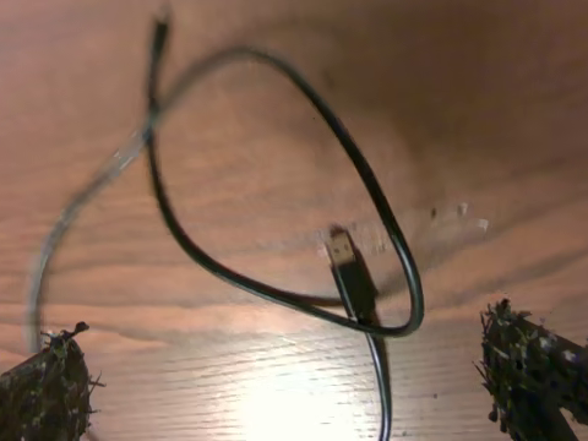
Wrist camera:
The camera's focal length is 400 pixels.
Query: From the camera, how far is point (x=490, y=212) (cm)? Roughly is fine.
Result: ~20 centimeters
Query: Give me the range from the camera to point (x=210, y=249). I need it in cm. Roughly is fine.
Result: ~22 centimeters
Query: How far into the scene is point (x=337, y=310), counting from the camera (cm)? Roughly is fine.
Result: ~21 centimeters
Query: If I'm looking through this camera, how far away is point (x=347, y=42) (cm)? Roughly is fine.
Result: ~20 centimeters
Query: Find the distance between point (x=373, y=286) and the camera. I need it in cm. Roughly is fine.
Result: ~21 centimeters
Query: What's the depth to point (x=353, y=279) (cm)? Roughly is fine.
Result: ~21 centimeters
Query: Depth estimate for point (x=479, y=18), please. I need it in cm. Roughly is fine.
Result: ~19 centimeters
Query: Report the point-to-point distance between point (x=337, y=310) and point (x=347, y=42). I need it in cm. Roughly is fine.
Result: ~14 centimeters
